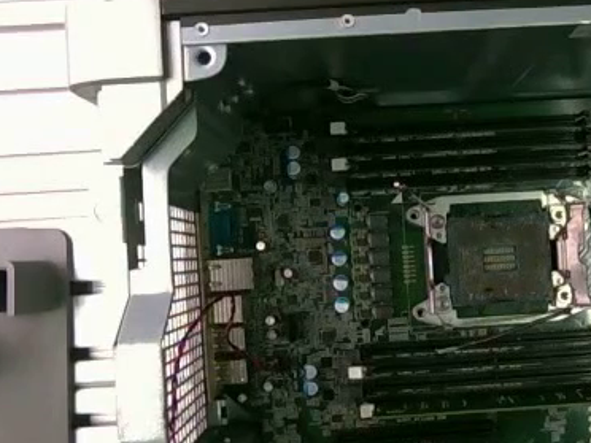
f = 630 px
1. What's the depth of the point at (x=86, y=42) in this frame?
225 mm
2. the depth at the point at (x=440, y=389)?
350 mm
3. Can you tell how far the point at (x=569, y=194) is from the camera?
349 mm
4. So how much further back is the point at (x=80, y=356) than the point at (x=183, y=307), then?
117 mm
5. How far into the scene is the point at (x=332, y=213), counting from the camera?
364 mm
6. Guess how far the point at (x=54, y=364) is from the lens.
389 mm
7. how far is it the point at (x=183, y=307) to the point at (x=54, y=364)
155 mm
